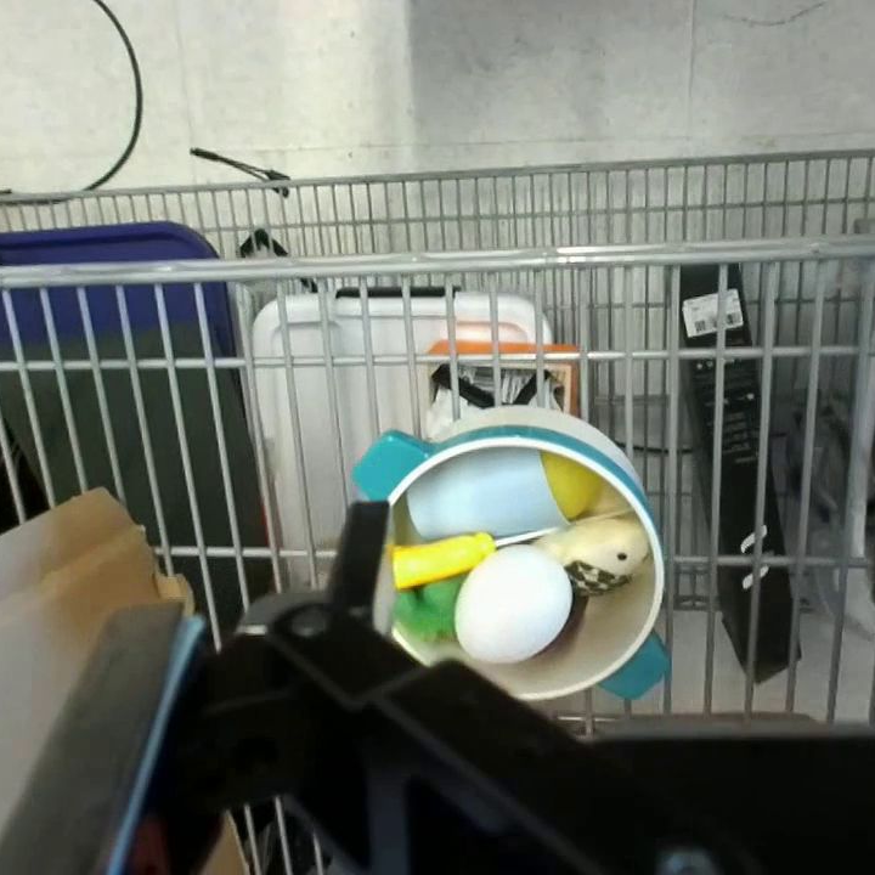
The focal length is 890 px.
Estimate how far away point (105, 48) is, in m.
1.11
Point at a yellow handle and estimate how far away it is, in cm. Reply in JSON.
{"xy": [427, 563], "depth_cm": 37.0}
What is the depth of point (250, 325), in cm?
86.2
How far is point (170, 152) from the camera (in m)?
1.13
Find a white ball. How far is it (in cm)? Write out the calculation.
Pixel: (513, 597)
Endpoints: (473, 568), (548, 643)
Size in the image = √((548 - 473)² + (643 - 568)²) = 106 px
Physical size ≈ 4.3 cm
Distance = focal length · physical size / size in the image = 890 · 4.3 / 106 = 36.1 cm
